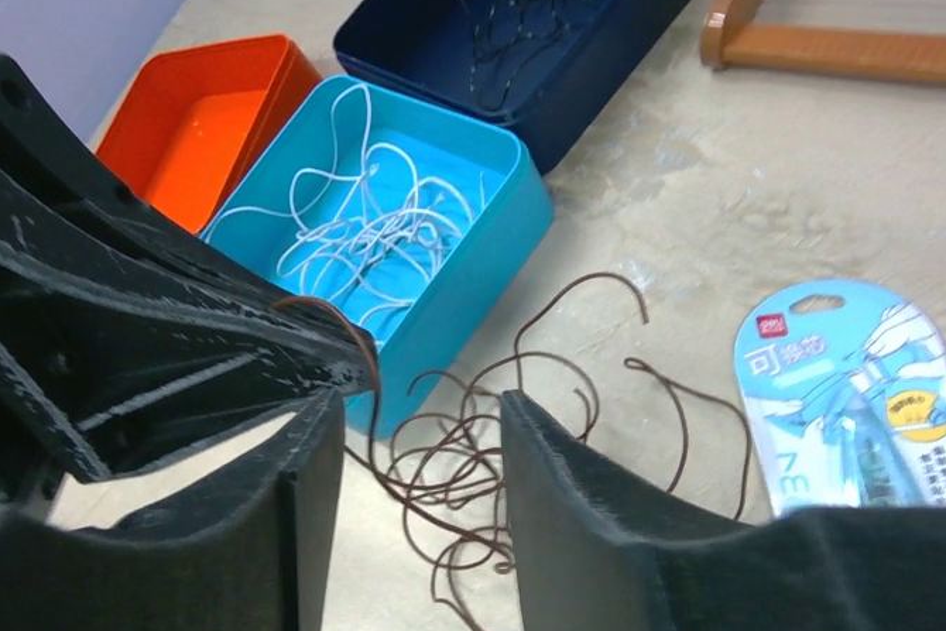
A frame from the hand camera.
Query: Suppose a sheet of paper hides the photo's right half. Would most of the correction-tape pack be hidden?
Result: yes
Query: If the gripper swept sideways toward the correction-tape pack, which of its sides, left or right, would the gripper reach last, as seen from the camera?
Result: right
